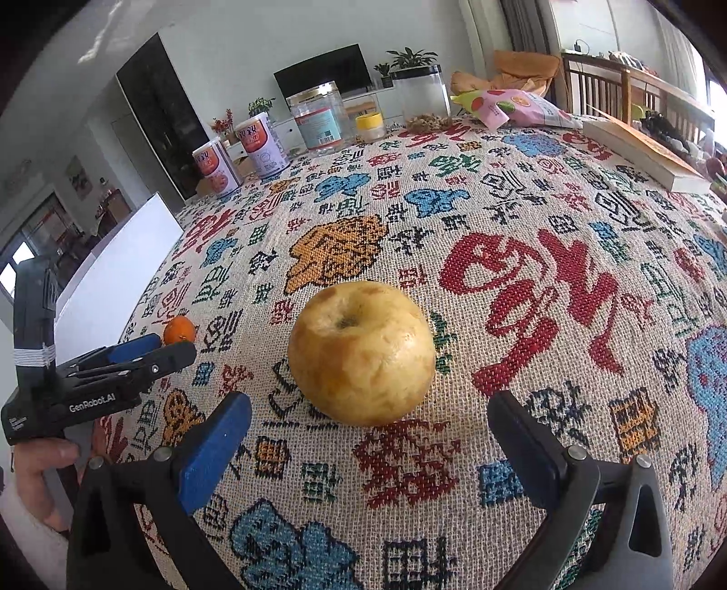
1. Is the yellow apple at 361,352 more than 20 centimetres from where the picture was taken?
no
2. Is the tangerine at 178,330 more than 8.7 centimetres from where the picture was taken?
yes
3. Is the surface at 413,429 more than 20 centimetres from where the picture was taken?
no
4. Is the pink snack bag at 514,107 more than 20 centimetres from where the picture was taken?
yes
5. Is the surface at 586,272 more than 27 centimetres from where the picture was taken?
no
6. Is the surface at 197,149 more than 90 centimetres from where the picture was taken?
no
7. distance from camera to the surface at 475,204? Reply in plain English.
That's 21.6 centimetres.
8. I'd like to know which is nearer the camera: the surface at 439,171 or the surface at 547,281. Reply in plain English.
The surface at 547,281.
